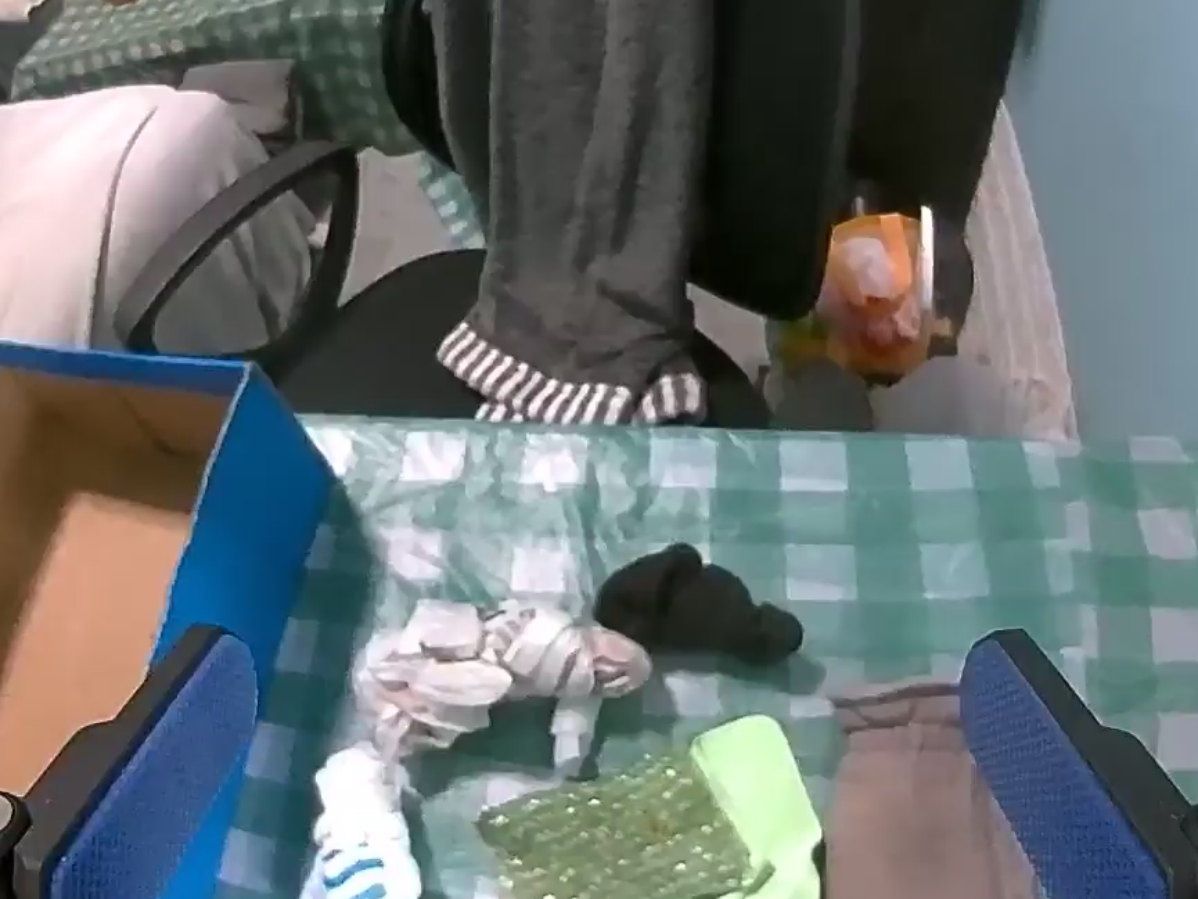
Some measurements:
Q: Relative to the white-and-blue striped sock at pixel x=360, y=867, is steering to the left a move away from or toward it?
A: Toward
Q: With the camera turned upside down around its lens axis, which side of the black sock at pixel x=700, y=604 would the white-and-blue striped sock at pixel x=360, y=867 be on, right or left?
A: Right
